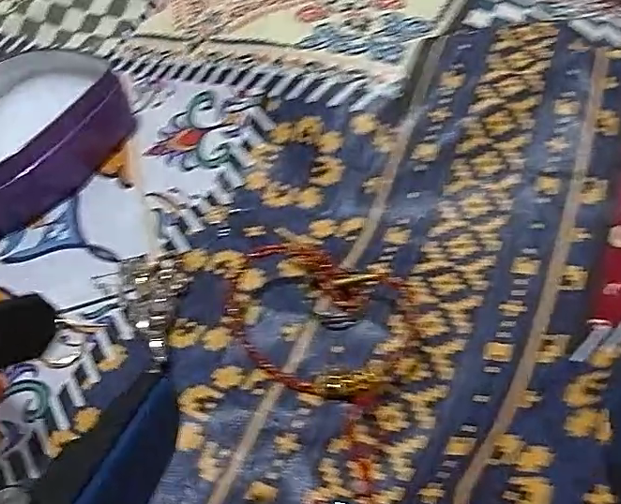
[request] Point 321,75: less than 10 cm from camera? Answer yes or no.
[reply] no
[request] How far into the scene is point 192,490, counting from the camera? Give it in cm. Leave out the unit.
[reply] 16.2
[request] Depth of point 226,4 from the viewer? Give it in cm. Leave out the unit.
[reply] 28.8
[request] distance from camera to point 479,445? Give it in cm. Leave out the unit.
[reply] 15.5
